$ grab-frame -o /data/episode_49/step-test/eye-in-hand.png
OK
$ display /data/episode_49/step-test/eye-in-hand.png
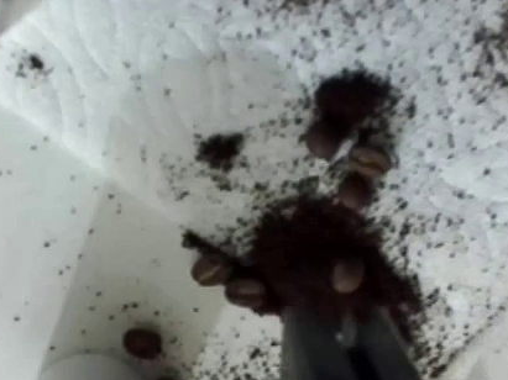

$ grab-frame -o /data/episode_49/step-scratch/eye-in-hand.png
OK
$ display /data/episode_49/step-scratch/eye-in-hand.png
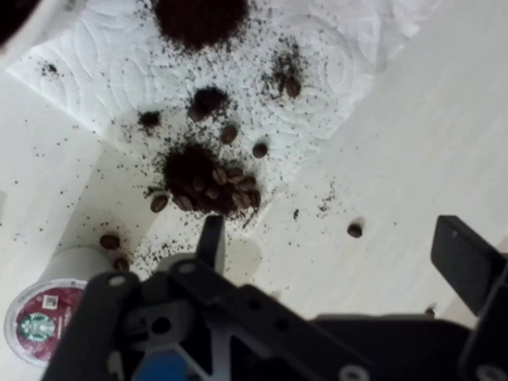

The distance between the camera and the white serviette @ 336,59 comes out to 217 mm.
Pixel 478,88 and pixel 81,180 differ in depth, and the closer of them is pixel 81,180.
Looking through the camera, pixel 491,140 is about 262 mm away.
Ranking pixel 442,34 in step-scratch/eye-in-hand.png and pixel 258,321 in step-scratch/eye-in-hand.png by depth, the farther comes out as pixel 442,34 in step-scratch/eye-in-hand.png.
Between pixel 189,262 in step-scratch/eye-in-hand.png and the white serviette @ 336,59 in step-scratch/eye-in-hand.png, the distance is 152 mm.
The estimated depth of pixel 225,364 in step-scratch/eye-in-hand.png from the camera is 100 mm.
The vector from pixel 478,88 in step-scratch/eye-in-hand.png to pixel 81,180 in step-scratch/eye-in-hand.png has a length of 244 mm.
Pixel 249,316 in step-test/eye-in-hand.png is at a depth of 237 mm.
